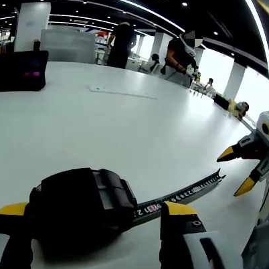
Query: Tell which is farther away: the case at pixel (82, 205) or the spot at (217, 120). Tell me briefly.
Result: The farther one is the spot at (217, 120).
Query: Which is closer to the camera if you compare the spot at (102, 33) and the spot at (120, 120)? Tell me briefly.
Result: Looks like the spot at (120, 120).
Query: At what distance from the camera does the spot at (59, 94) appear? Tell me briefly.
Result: Around 37.3 cm.
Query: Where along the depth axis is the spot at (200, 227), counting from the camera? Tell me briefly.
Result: 7.2 cm from the camera.
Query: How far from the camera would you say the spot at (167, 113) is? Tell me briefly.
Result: The camera is 51.6 cm from the spot at (167, 113).
